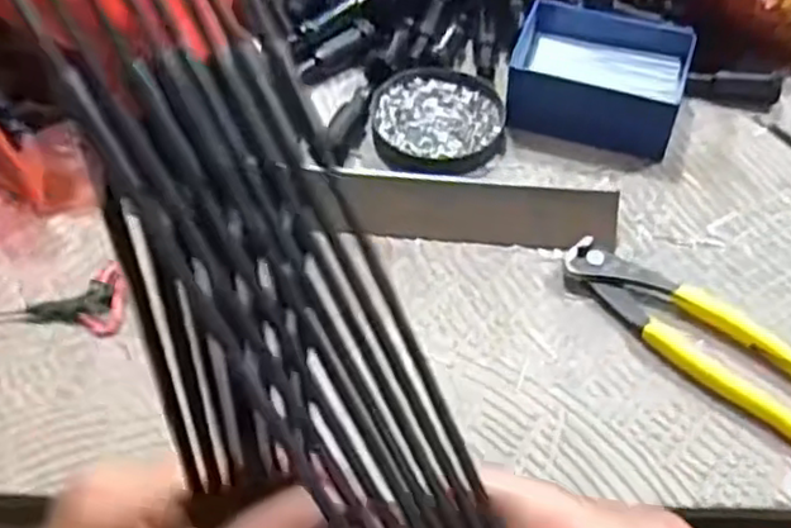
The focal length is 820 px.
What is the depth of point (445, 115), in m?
0.527
